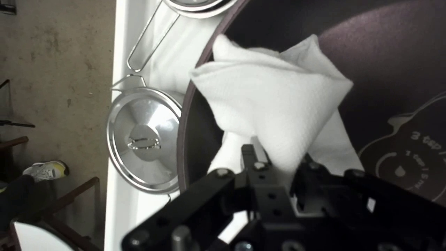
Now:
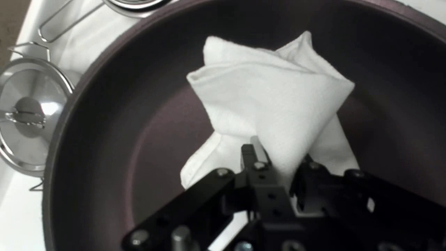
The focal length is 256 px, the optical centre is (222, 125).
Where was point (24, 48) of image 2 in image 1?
[120, 85]
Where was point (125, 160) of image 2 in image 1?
hidden
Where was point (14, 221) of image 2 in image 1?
hidden
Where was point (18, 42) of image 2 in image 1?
[113, 81]
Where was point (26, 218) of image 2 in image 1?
hidden
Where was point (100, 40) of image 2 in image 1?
[179, 53]
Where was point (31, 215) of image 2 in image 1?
hidden
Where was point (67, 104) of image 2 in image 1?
[181, 118]
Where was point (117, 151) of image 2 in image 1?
hidden
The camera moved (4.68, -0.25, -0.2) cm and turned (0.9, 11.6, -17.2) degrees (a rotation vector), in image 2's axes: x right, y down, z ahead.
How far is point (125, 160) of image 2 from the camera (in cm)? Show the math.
Same point in image 1: hidden, so can't triangulate
Estimated depth: about 23.4 cm
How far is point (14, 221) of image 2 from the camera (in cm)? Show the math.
Same point in image 1: hidden, so can't triangulate
Estimated depth: about 29.1 cm
